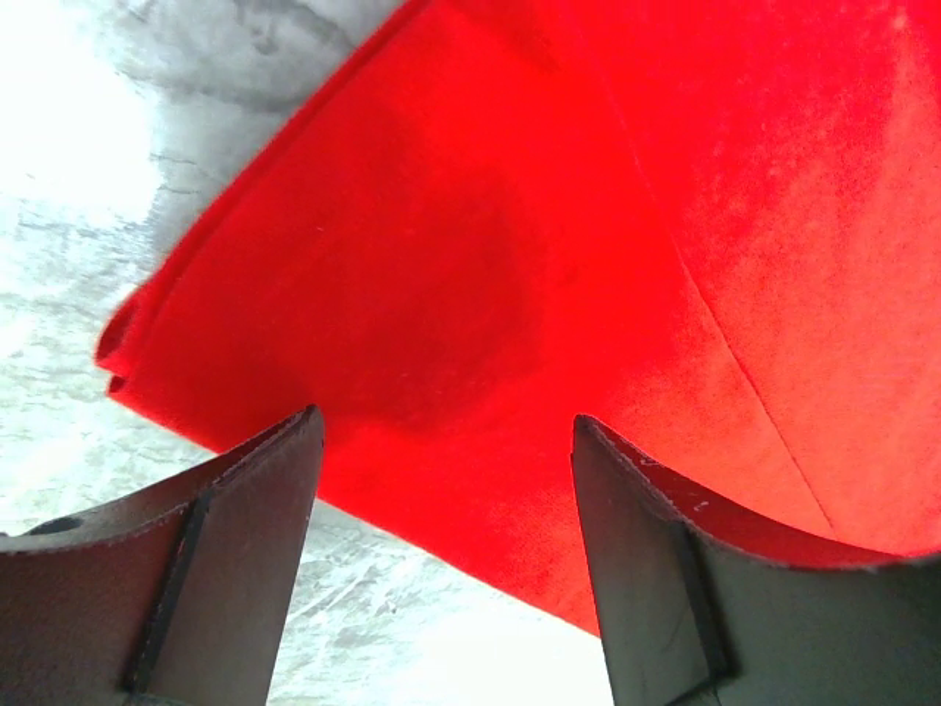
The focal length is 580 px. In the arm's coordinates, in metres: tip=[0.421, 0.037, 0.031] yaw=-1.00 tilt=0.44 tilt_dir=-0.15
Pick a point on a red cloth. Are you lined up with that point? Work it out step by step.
Red cloth: pixel (649, 216)
Going straight down, the gripper lands at: (431, 391)
Offset right in the picture: about 0.060 m
Offset up in the picture: about 0.046 m
Picture right, in the arm's axes = (cos(yaw), sin(yaw)) = (cos(-1.00), sin(-1.00)) = (0.540, -0.841)
Picture up, in the arm's axes = (-sin(yaw), cos(yaw)) = (0.841, 0.540)
Move = offset right * picture right + offset up * picture up = 0.060 * (0.540, -0.841) + 0.046 * (0.841, 0.540) = (0.071, -0.026) m
New position = tip + move = (0.421, 0.037) + (0.071, -0.026) = (0.492, 0.011) m
Distance to move = sqrt(0.071^2 + (-0.026)^2) = 0.076 m
Lined up (within 0.02 m)? 0.076 >= 0.02, so no
